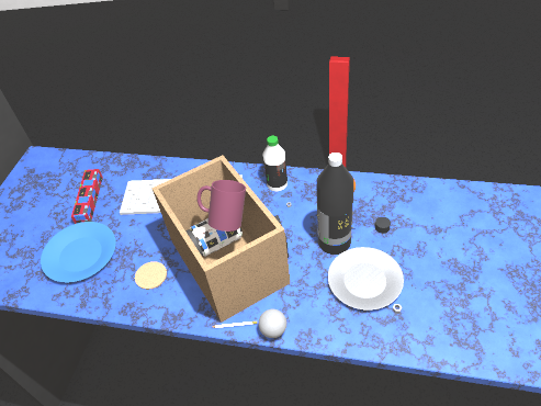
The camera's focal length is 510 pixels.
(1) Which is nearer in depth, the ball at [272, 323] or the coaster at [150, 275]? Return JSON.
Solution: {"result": "ball"}
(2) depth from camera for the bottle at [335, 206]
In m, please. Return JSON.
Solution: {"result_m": 1.21}
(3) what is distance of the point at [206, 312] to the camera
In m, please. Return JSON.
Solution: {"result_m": 1.27}
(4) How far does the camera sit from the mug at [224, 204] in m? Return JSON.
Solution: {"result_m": 1.19}
